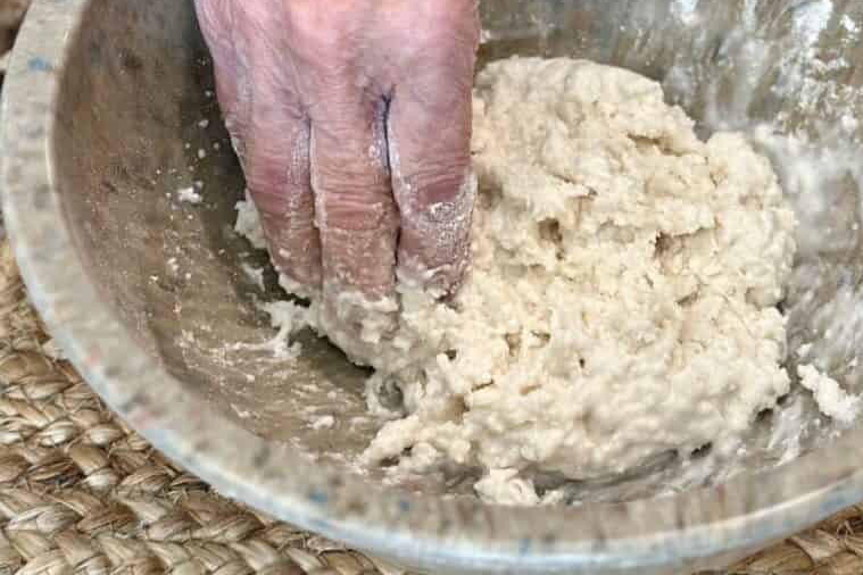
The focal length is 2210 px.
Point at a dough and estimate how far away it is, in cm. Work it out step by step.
Position in the image: (591, 292)
Opposite edges: (476, 488), (689, 122)
Size in pixels = sqrt((689 - 476)^2 + (488 - 122)^2) = 423 px
Actual size: about 11.1 cm
Distance = focal length * actual size / size in pixels = 2210 * 11.1 / 423 = 58.0 cm
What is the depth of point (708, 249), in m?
0.592
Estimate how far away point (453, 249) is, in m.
0.568
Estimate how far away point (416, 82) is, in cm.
52.9
